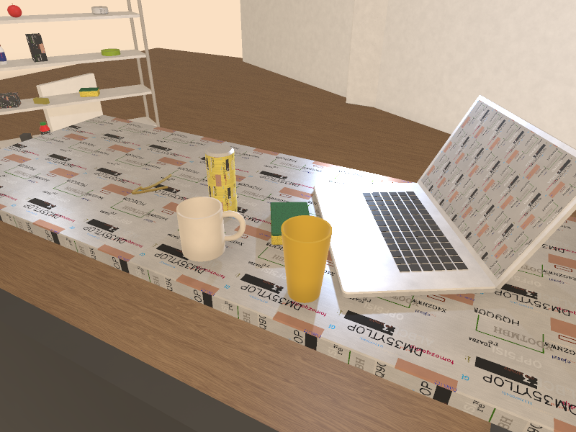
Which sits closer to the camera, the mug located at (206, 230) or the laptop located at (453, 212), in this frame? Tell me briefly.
It looks like the mug is nearer.

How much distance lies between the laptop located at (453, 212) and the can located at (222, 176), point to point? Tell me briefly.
Around 43.5 centimeters.

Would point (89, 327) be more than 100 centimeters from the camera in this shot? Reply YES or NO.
YES

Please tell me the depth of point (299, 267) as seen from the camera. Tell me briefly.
The camera is 56.4 centimeters from point (299, 267).

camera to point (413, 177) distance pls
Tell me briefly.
I'd say 257.3 centimeters.

